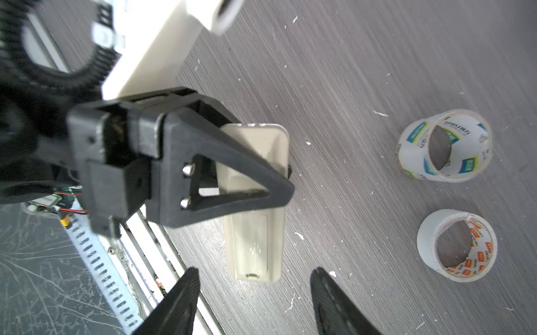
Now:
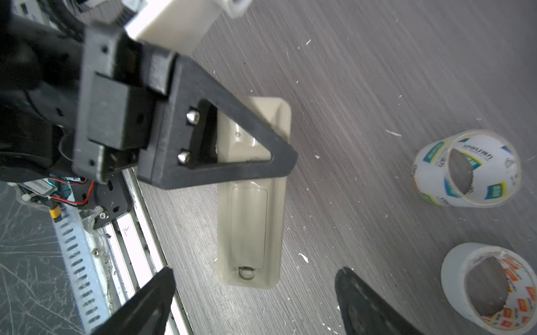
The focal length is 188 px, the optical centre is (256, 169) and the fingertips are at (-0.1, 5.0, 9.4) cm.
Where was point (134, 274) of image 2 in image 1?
[149, 264]
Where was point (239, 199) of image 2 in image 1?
[242, 221]
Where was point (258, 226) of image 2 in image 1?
[261, 242]
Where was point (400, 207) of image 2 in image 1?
[385, 183]
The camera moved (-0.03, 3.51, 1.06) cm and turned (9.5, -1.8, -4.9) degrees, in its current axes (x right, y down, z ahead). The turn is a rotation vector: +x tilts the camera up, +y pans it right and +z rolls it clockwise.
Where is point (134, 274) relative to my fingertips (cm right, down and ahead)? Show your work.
Match in image 1: (149, 264)
Lens distortion: small
With the camera's turn undone = (149, 264) rotated by (-9.5, 1.8, 4.9) degrees = (137, 294)
Shift in y = 294 − 274 = 20 px
Pixels from centre = 294 − 169 = 125 px
Depth = (focal length × move down − pixels from centre × move ahead) ÷ shift = (188 × 3.51 − 125 × 1.06) ÷ 20 = (659.88 − 132.5) ÷ 20 = 527.38 ÷ 20 = 26.4 cm
Right of the camera ≈ -17.0 cm
Down from the camera ≈ 13.8 cm
From the fingertips = (right, down, depth) − fingertips = (-17.0, 13.8, 26.4) − (-0.1, 5.0, 9.4) = (-16.9, 8.8, 17.0) cm
Between the fingers? no
